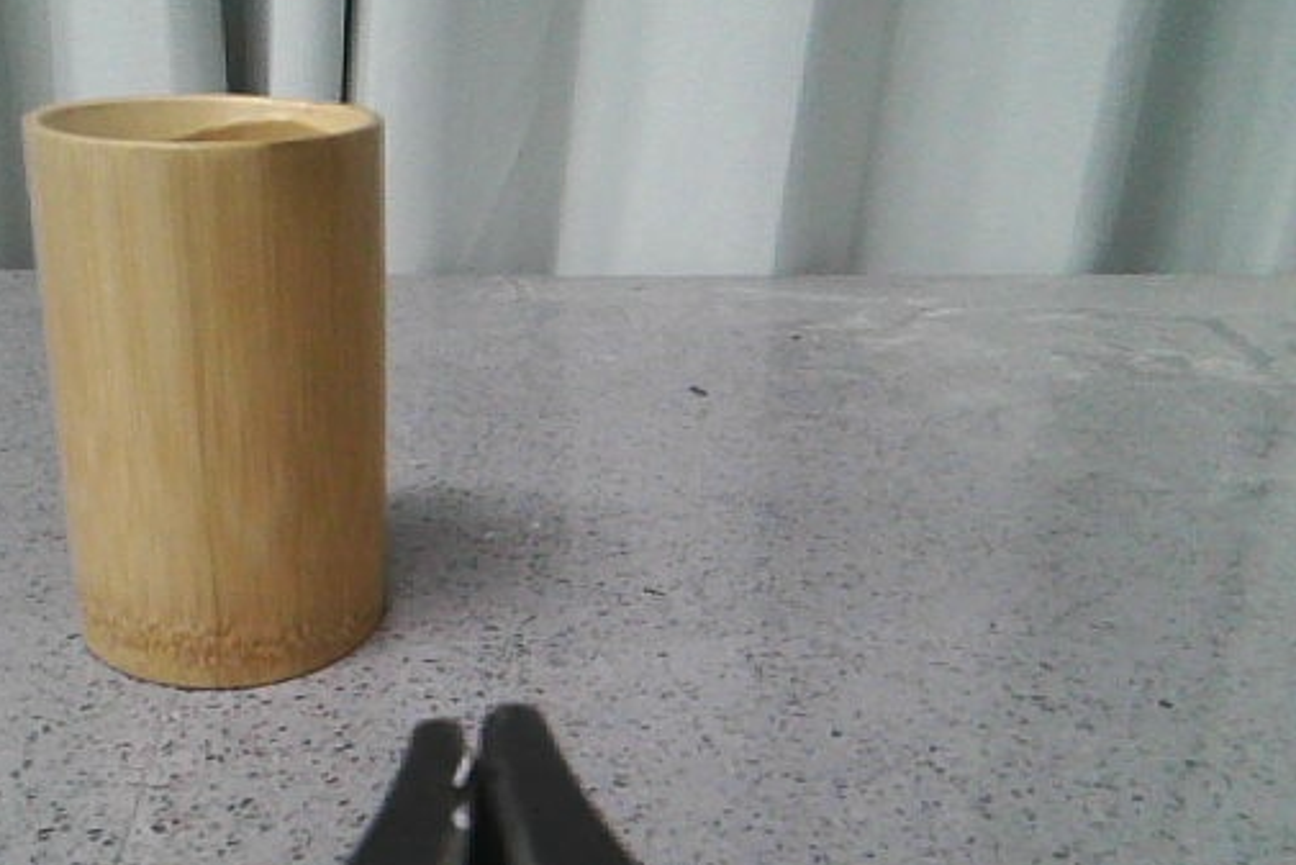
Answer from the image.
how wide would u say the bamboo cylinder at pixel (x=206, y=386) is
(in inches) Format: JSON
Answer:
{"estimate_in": 3.0}
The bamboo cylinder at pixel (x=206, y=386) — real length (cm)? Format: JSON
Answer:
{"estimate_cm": 14.9}
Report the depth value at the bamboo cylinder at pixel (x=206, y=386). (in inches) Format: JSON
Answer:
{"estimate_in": 10.6}
